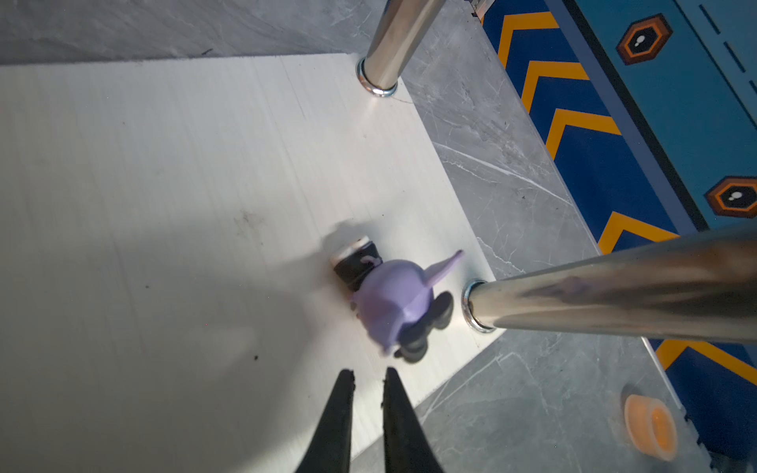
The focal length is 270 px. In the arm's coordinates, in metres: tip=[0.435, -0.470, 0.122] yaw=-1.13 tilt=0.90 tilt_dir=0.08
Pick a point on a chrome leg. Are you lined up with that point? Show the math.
Chrome leg: pixel (615, 298)
Spot straight below the gripper: (341, 370)
Offset right in the image ≈ 0.078 m
Offset up in the image ≈ 0.026 m
Image right, in the arm's axes = (cos(yaw), sin(yaw)) = (cos(-1.13), sin(-1.13)) = (0.427, -0.904)
Image up, in the arm's axes = (-sin(yaw), cos(yaw)) = (0.904, 0.427)
Move = offset right × image right + offset up × image up = 0.078 × (0.427, -0.904) + 0.026 × (0.904, 0.427) = (0.057, -0.059) m
Target = tip + move = (0.435, -0.470) + (0.057, -0.059) = (0.492, -0.529) m
Length of the move = √(0.057² + (-0.059)²) = 0.082 m
Lined up (within 0.02 m)? 0.082 ≥ 0.02, so no
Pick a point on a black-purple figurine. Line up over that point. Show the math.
Black-purple figurine: pixel (394, 304)
Spot straight below the gripper: (341, 370)
Offset right in the image ≈ 0.009 m
Offset up in the image ≈ 0.026 m
Image right, in the arm's axes = (cos(yaw), sin(yaw)) = (cos(-1.13), sin(-1.13)) = (0.427, -0.904)
Image up, in the arm's axes = (-sin(yaw), cos(yaw)) = (0.904, 0.427)
Move = offset right × image right + offset up × image up = 0.009 × (0.427, -0.904) + 0.026 × (0.904, 0.427) = (0.027, 0.003) m
Target = tip + move = (0.435, -0.470) + (0.027, 0.003) = (0.462, -0.467) m
Length of the move = √(0.027² + 0.003²) = 0.027 m
Lined up already (within 0.02 m)? 0.027 ≥ 0.02, so no
